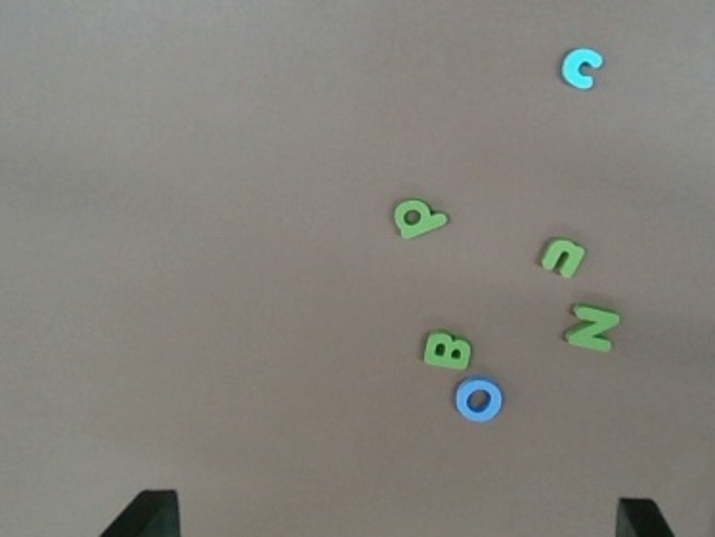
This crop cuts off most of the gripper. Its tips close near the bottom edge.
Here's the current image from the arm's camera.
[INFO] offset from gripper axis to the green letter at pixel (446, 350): right 10 mm; down 39 mm
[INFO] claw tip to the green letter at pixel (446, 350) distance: 364 mm
